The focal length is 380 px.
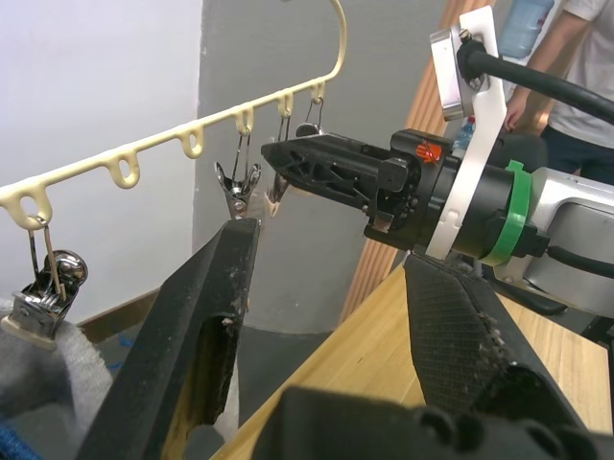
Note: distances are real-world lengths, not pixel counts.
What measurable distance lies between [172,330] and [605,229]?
0.184m

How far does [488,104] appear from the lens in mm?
160

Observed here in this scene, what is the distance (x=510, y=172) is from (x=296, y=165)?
105mm

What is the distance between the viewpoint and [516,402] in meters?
0.061

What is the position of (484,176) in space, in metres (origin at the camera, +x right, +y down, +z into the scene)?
(0.084, -0.025, 0.177)

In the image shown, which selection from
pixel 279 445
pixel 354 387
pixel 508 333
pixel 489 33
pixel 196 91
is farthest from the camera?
pixel 196 91

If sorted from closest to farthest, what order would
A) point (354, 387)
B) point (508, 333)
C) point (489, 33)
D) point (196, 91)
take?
1. point (508, 333)
2. point (489, 33)
3. point (354, 387)
4. point (196, 91)

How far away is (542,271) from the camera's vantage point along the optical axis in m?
0.178

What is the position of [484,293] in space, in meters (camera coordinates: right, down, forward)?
(0.036, 0.013, 0.076)

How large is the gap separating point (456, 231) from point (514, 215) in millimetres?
26

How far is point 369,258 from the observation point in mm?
568

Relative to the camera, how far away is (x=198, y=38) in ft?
2.925

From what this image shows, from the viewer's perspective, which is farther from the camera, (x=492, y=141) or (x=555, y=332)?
(x=555, y=332)

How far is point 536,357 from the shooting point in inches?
2.55

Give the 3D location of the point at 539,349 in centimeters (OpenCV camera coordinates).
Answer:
(26.3, 13.5, 42.2)

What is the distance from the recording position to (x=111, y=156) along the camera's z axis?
135mm

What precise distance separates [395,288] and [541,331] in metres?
0.179

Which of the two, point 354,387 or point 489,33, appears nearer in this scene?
point 489,33

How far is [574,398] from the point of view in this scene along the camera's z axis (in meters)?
0.366

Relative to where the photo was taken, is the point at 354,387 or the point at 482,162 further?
the point at 354,387

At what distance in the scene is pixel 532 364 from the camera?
2.44 inches

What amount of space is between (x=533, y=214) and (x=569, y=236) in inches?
0.71

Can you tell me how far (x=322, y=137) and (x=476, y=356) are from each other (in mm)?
151
